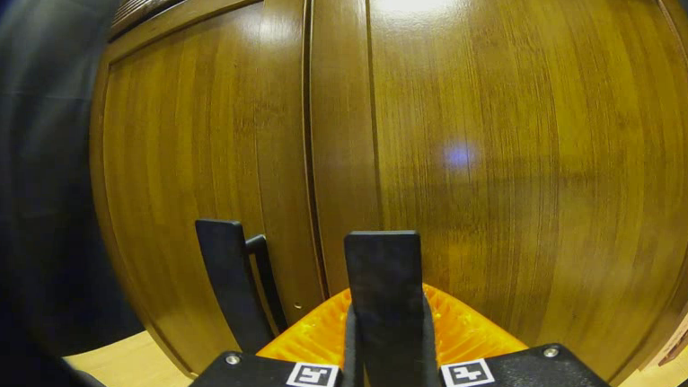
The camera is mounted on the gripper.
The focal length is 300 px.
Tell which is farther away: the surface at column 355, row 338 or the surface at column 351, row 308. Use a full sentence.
Ranking the surface at column 355, row 338 and the surface at column 351, row 308 by depth, the farther comes out as the surface at column 351, row 308.
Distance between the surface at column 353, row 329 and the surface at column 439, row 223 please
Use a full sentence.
The 3D distance between the surface at column 353, row 329 and the surface at column 439, row 223 comes to 75 mm.
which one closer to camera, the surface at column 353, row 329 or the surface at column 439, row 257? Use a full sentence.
Of the surface at column 353, row 329 and the surface at column 439, row 257, the camera is closer to the surface at column 353, row 329.
